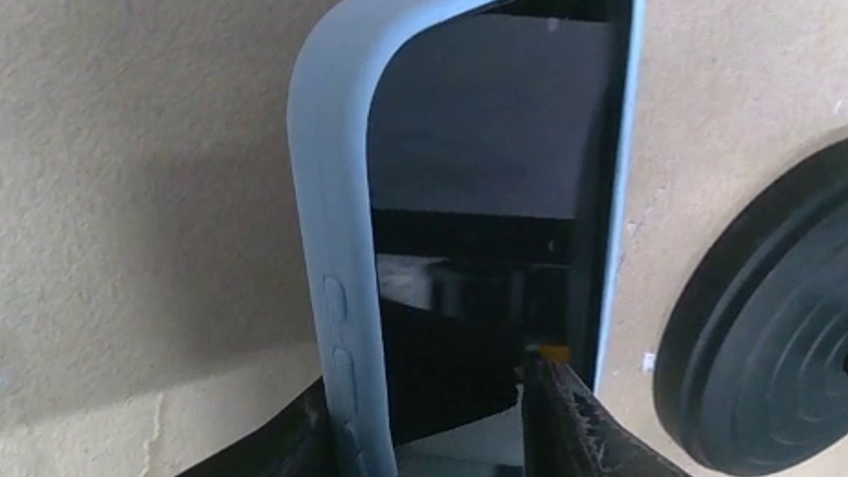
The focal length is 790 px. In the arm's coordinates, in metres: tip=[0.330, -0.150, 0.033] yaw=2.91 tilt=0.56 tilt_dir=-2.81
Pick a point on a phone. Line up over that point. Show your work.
Phone: at (465, 68)
Spot straight below the gripper: (455, 379)
Error right in the picture ~ -0.001 m
Error up in the picture ~ 0.062 m
Picture right, in the arm's axes = (cos(yaw), sin(yaw)) = (cos(2.91), sin(2.91)) = (-0.973, 0.230)
Picture up, in the arm's axes = (-sin(yaw), cos(yaw)) = (-0.230, -0.973)
Move = error right * picture right + error up * picture up = -0.001 * (-0.973, 0.230) + 0.062 * (-0.230, -0.973) = (-0.013, -0.061) m
Target = tip + move = (0.330, -0.150) + (-0.013, -0.061) = (0.317, -0.211) m
Distance to move = sqrt((-0.013)**2 + (-0.061)**2) = 0.062 m
Lined up to begin with (within 0.02 m)? 0.062 >= 0.02, so no
